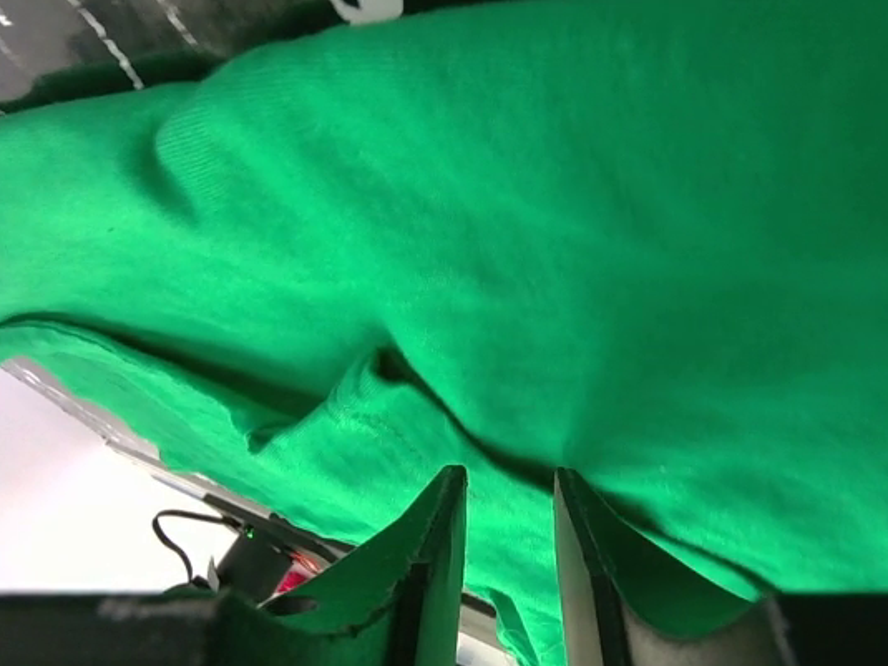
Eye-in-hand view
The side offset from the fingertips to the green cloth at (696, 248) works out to two centimetres right.
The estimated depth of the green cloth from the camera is eight centimetres.
